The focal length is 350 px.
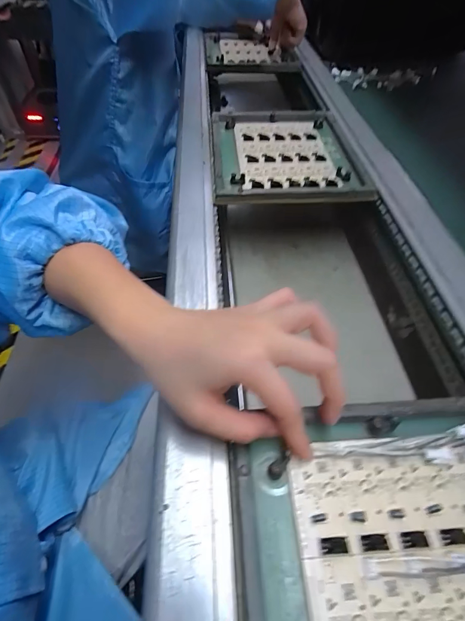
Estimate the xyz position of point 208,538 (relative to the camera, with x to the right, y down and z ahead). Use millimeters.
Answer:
(-14, 132, 201)

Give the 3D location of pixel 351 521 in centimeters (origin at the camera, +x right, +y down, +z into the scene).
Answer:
(7.3, 13.0, 21.3)

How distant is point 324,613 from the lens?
18.6 cm

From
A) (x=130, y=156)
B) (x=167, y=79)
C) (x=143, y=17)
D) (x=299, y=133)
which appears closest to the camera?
(x=299, y=133)

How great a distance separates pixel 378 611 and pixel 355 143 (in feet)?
1.831

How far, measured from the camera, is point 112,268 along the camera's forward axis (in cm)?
27.4

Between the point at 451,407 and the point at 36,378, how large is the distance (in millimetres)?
1192

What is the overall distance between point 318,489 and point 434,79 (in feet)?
2.606

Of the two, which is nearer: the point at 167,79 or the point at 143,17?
the point at 143,17

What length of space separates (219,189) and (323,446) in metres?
0.315

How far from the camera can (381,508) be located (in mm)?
217

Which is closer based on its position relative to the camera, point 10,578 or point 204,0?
point 10,578

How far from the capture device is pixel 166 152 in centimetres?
81.3

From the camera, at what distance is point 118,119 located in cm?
76.0

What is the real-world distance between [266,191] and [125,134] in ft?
1.709

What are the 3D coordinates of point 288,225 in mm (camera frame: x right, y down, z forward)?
(90, -137, 555)

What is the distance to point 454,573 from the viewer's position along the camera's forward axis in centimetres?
19.4

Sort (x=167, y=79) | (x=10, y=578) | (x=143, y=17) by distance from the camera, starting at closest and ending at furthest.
(x=10, y=578)
(x=143, y=17)
(x=167, y=79)

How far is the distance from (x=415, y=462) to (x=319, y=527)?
0.264 feet

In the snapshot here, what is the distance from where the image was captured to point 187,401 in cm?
21.0

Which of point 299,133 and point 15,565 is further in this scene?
point 299,133

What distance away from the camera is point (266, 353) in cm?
20.6

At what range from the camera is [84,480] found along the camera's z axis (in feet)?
1.290
